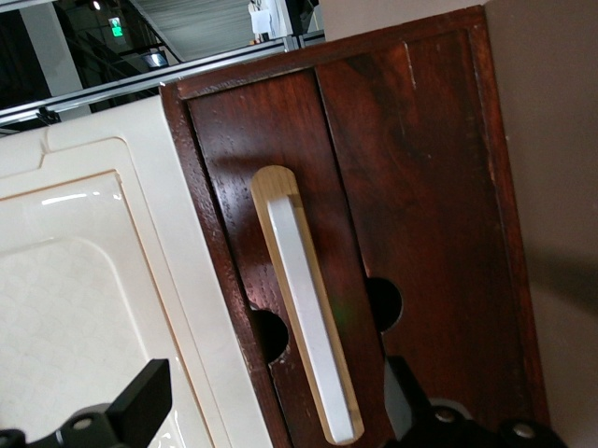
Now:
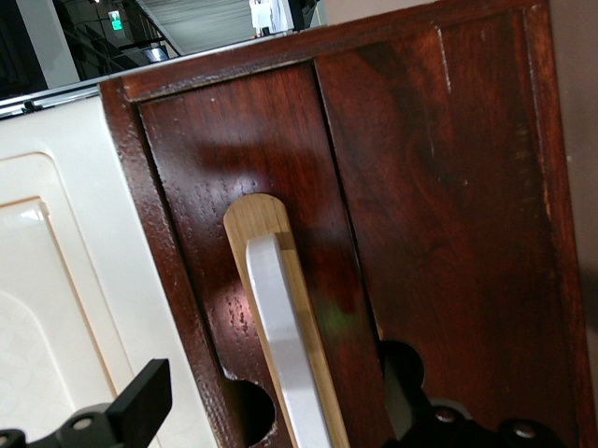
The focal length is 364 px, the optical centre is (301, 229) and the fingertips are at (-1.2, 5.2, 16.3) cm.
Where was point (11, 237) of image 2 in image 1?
[95, 200]
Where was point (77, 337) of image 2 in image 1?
[140, 276]
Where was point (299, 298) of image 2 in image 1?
[307, 244]
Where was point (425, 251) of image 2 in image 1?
[400, 208]
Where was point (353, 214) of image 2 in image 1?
[345, 180]
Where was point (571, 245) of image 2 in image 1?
[512, 204]
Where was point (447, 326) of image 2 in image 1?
[418, 266]
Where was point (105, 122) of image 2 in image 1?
[163, 114]
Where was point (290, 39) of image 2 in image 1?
[297, 52]
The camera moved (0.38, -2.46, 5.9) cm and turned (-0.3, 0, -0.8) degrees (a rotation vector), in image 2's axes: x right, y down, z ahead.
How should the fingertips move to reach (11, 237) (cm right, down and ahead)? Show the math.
Same point in image 1: (95, 200)
Lens distortion: small
Without the rotation = (95, 200) rotated by (0.3, 0, 0.8) degrees = (95, 195)
Disparity in x = 95 − 11 = 84 px
Pixels from centre = 95 − 301 = -206 px
Depth = (focal length × move right − pixels from centre × move ahead) ÷ disparity = (364 × 0.38 − (-206) × 5.9) ÷ 84 = (138.32 − (-1215.4)) ÷ 84 = 1353.72 ÷ 84 = 16.1 cm
Right of the camera ≈ -13.0 cm
Down from the camera ≈ 0.4 cm
Offset = (right, down, depth) − fingertips = (-13.0, 0.4, 16.1) − (-1.2, 5.2, 16.3) = (-11.8, -4.8, -0.2) cm
Between the fingers? no
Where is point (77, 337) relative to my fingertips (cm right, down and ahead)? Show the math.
Same point in image 1: (140, 276)
Lens distortion: small
Without the rotation = (140, 276) rotated by (0.3, 0, 0.8) degrees = (139, 272)
Disparity in y = 272 − 337 = -65 px
Pixels from centre = 272 − 229 = 43 px
Depth = (focal length × move down − pixels from centre × move ahead) ÷ disparity = (364 × (-2.46) − 43 × 5.9) ÷ (-65) = (-895.44 − 253.7) ÷ (-65) = -1149.14 ÷ (-65) = 17.7 cm
Right of the camera ≈ -11.1 cm
Down from the camera ≈ 5.3 cm
Offset = (right, down, depth) − fingertips = (-11.1, 5.3, 17.7) − (-1.2, 5.2, 16.3) = (-9.9, 0.1, 1.4) cm
Between the fingers? no
